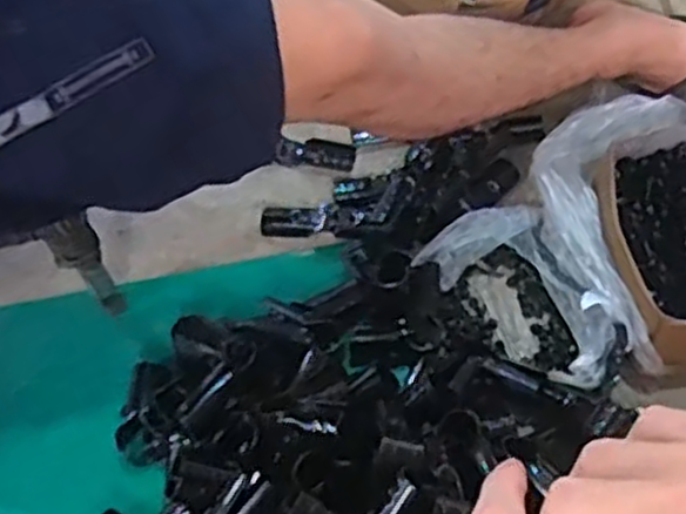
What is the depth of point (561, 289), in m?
0.792
